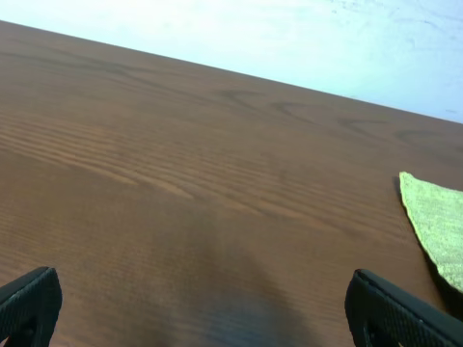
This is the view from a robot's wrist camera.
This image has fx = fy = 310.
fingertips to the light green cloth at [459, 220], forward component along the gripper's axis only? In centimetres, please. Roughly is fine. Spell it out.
twenty-four centimetres

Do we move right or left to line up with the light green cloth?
right

